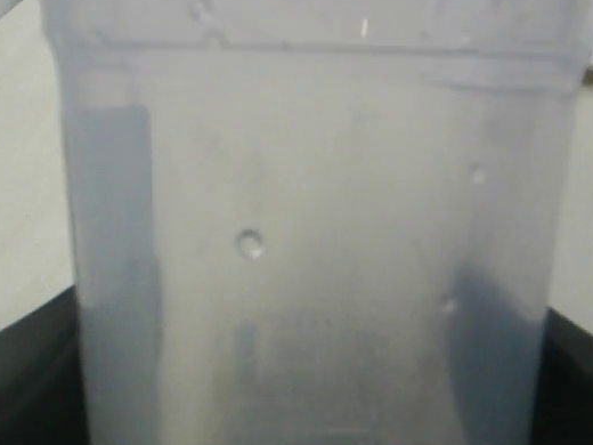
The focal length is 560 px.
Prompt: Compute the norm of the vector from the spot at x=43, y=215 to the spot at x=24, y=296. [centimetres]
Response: around 4.0 cm

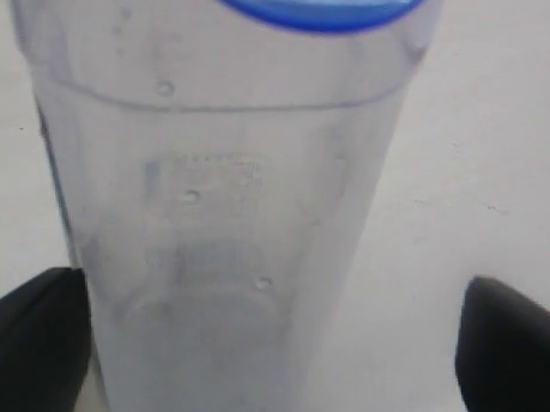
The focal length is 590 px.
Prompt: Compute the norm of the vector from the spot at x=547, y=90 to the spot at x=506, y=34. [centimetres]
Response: around 8.0 cm

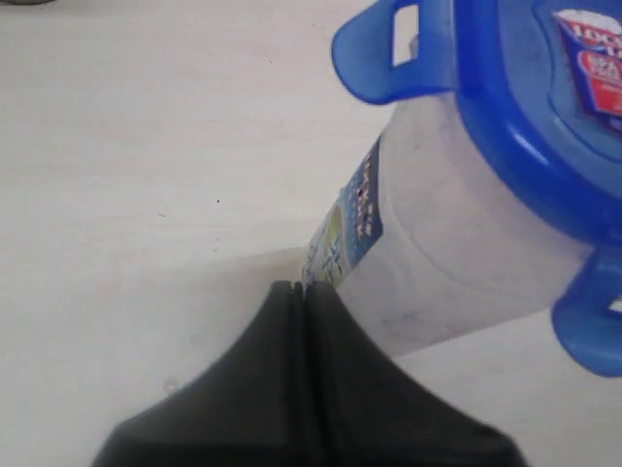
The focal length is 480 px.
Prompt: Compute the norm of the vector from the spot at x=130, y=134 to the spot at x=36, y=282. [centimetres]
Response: around 9.4 cm

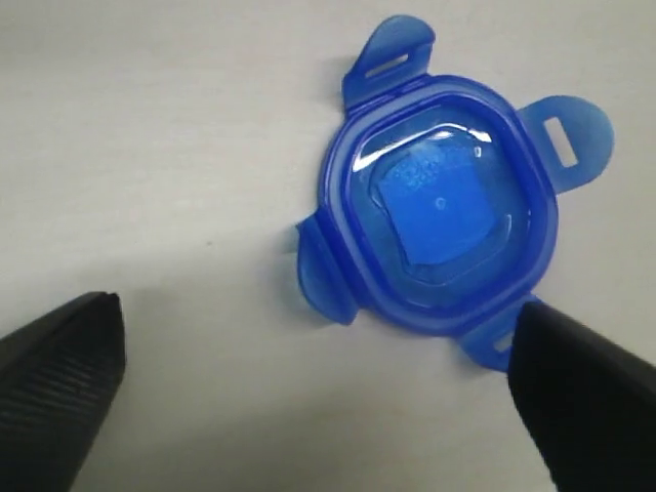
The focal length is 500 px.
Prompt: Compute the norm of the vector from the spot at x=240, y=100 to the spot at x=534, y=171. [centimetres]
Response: around 10.3 cm

